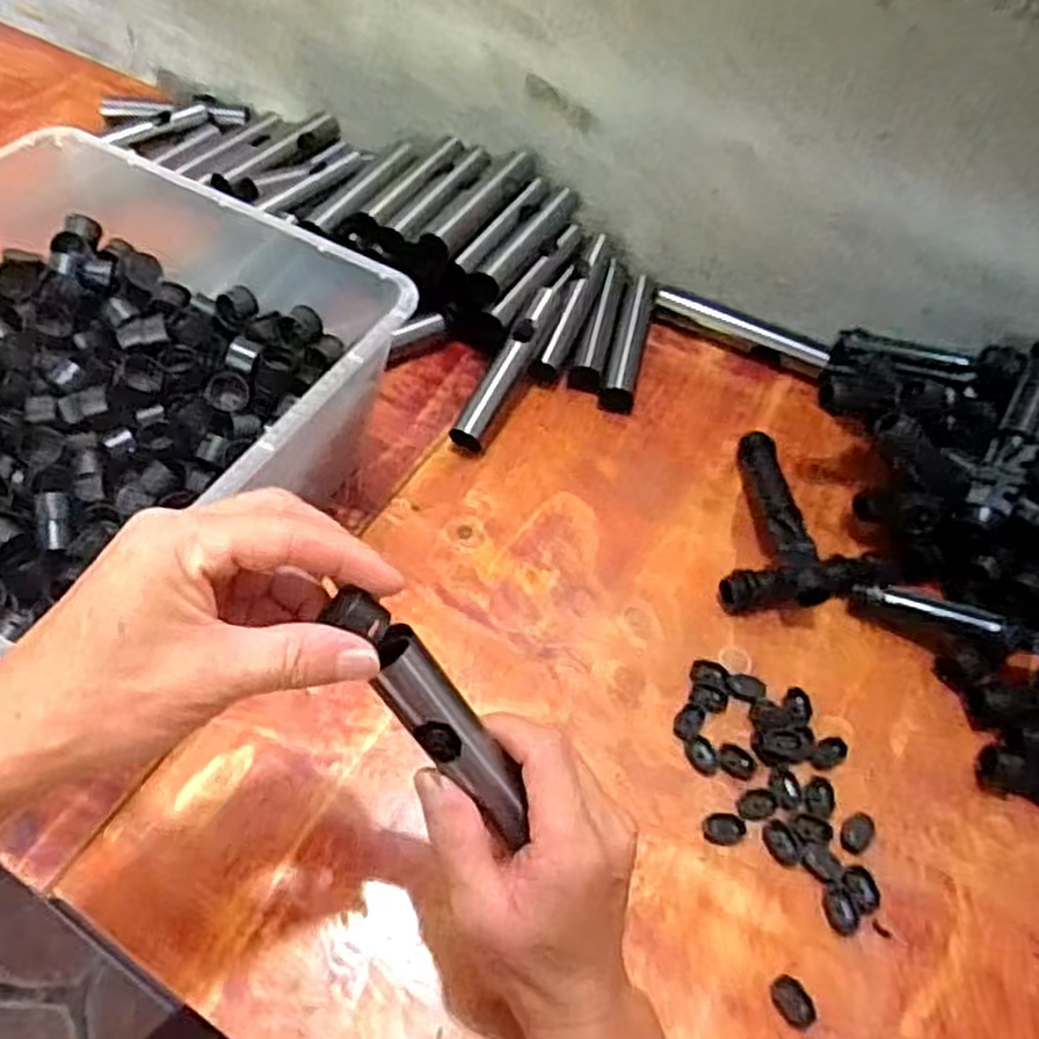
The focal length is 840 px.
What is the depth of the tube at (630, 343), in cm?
65.9
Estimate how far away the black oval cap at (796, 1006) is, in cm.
39.7
